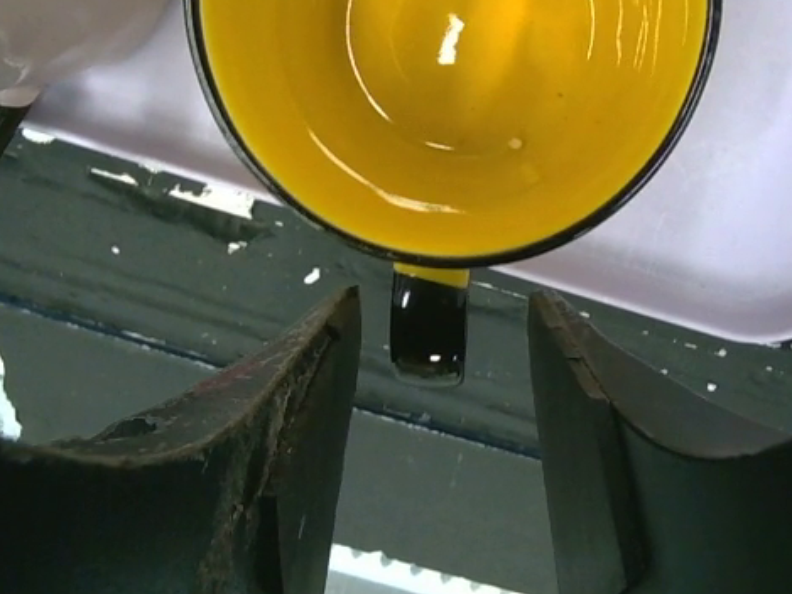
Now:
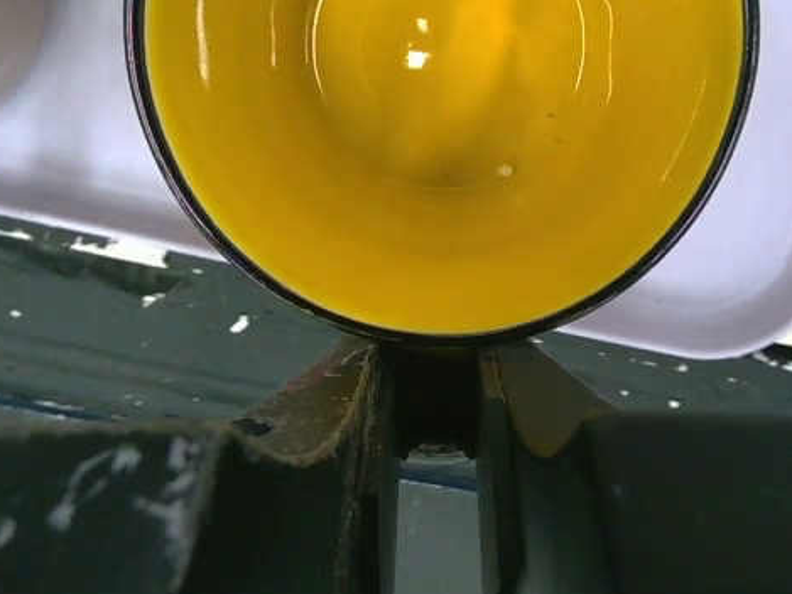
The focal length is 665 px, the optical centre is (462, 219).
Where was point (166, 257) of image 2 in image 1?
[252, 208]
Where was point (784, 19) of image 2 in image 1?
out of view
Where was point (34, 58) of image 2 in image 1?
[157, 20]
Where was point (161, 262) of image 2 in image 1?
[247, 213]
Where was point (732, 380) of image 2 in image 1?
[769, 369]
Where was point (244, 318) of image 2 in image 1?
[316, 270]
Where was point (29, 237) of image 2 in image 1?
[134, 181]
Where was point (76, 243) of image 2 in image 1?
[175, 190]
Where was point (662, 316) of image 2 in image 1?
[706, 300]
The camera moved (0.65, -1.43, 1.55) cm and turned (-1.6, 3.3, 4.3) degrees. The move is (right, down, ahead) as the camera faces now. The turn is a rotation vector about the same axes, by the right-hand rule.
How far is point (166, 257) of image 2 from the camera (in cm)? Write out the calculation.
Match in image 1: (252, 208)
Lens distortion: small
With the camera's turn undone = (252, 208) rotated by (1.6, -3.3, -4.3) degrees = (208, 207)
Disparity in y = 207 - 257 = -50 px
Pixels from centre = 207 - 219 = -12 px
Depth = (focal length * move down - pixels from centre * move ahead) / disparity = (665 * (-1.43) - (-12) * 1.55) / (-50) = (-950.95 - (-18.6)) / (-50) = -932.35 / (-50) = 18.6 cm
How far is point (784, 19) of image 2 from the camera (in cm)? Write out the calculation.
Match in image 1: out of view, so can't triangulate
Depth by eye: about 17.5 cm
